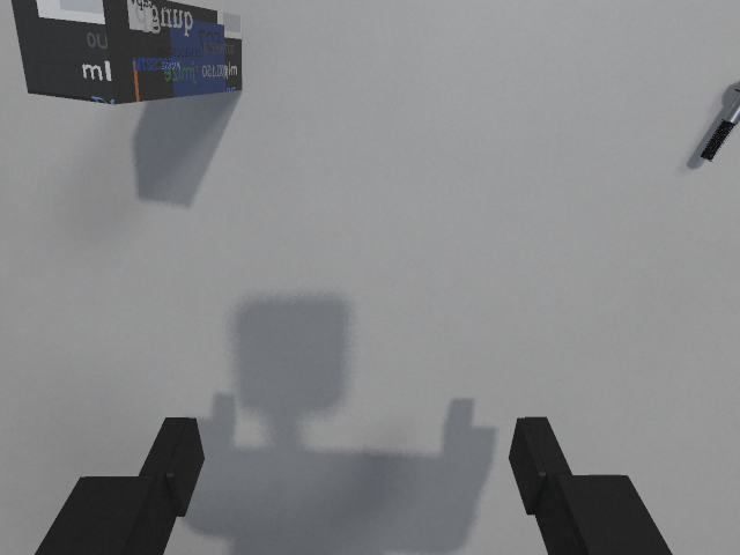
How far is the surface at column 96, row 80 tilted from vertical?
around 90°
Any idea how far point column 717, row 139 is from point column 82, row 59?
around 14.9 cm
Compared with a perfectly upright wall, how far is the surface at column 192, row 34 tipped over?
around 0°
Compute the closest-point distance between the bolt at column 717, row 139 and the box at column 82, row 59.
around 13.1 cm
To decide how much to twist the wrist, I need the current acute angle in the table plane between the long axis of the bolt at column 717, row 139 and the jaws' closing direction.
around 72°
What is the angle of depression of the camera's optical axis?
around 64°
